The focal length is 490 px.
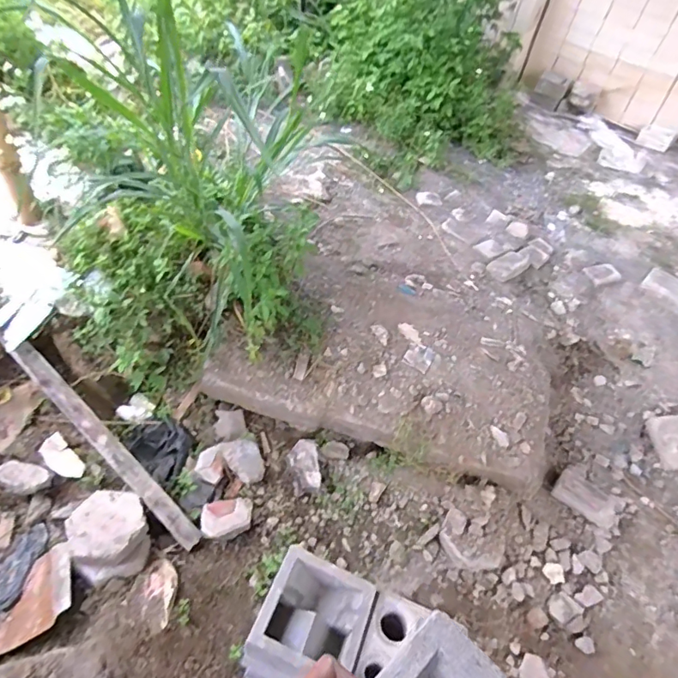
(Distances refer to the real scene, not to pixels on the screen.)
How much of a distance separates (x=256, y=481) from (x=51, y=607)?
63.4 cm

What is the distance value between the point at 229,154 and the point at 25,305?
115.2 centimetres

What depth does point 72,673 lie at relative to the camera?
1168 millimetres

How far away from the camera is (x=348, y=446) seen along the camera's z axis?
1.742 metres

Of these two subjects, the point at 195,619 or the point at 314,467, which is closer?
the point at 195,619

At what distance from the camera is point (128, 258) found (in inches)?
63.66

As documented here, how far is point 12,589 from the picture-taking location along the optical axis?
4.388 feet

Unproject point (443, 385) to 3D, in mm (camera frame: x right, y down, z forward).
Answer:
(353, 158, 1657)

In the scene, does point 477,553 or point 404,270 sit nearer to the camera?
point 477,553

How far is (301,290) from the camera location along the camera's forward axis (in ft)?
5.758

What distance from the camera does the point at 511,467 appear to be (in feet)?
5.288

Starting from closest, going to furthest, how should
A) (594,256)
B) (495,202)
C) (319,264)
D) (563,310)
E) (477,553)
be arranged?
(477,553) → (319,264) → (563,310) → (594,256) → (495,202)

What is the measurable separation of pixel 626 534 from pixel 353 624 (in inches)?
47.73

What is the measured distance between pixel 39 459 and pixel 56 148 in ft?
3.807

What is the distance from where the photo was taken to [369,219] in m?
2.388

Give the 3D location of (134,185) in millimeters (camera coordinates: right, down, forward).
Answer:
(-698, -522, 1669)

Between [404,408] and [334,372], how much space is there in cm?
25.8

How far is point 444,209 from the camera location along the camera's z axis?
2.486 meters

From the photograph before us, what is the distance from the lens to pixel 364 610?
3.267 feet

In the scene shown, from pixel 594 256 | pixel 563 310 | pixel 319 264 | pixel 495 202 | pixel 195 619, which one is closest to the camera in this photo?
pixel 195 619

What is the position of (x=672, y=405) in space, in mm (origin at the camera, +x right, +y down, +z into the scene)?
(1348, 269, 1979)

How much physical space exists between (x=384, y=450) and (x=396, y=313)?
0.498 m

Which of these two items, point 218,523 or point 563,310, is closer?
point 218,523
